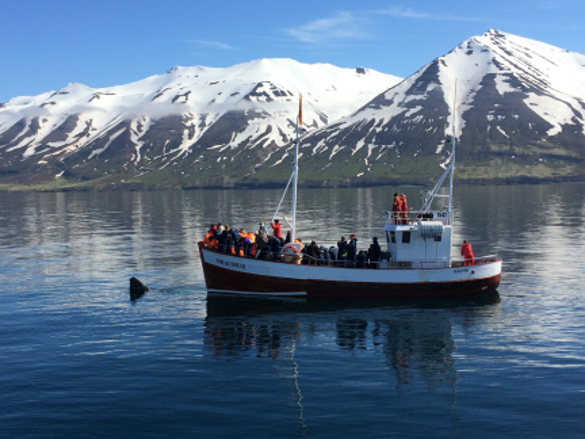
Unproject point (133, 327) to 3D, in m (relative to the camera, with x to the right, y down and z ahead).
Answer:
(-10.32, 7.00, 38.70)

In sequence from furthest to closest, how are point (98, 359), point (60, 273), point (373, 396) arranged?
point (60, 273), point (98, 359), point (373, 396)

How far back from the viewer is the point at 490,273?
48.3 m

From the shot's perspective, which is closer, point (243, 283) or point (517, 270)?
point (243, 283)

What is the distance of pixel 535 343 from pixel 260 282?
20522 millimetres

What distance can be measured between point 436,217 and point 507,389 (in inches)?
906

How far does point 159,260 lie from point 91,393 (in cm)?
4147

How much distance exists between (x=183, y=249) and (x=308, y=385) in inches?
2010

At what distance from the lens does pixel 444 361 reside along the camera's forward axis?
32286mm

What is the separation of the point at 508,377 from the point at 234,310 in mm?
20710

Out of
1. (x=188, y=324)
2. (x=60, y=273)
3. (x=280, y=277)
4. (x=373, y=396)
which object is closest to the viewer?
(x=373, y=396)

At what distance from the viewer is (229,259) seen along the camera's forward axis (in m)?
47.7

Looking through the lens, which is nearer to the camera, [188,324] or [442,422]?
[442,422]

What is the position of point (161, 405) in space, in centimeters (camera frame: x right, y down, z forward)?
(-551, 786, 2520)

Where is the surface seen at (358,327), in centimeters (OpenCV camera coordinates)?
(423, 700, 3953)

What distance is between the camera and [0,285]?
2117 inches

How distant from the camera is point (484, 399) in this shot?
26365mm

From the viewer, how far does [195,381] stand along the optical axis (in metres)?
28.4

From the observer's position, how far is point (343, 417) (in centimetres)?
2414

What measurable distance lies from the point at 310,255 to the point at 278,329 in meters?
10.7

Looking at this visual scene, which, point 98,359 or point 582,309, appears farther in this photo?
point 582,309

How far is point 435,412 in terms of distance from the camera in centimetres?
2493

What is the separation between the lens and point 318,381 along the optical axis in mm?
28774
